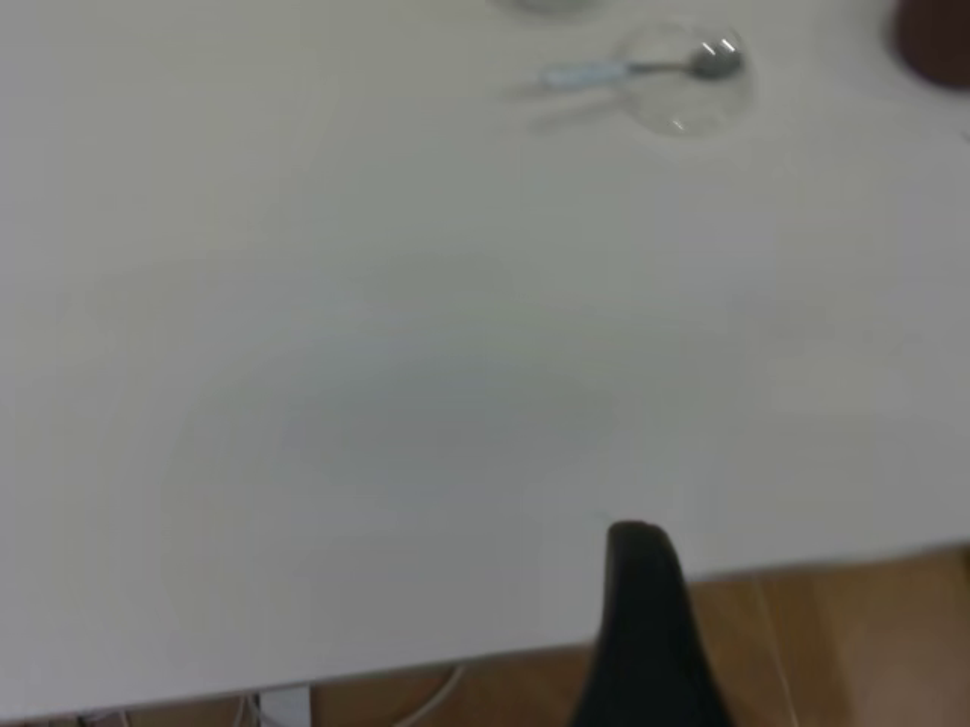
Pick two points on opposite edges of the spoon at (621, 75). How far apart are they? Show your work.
True span ≈ 12.4 cm
Edges: (549, 88), (742, 56)
Apparent span = √((742 − 549)² + (88 − 56)²) = 196 px
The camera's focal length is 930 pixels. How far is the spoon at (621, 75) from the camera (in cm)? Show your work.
Depth = focal length × true span / apparent span = 930 × 12.4 / 196 = 58.8 cm
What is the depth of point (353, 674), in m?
0.444
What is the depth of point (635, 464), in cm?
48.7
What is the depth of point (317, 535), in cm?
46.8
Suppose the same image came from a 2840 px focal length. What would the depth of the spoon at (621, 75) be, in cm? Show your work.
Depth = focal length × true span / apparent span = 2840 × 12.4 / 196 = 179.7 cm
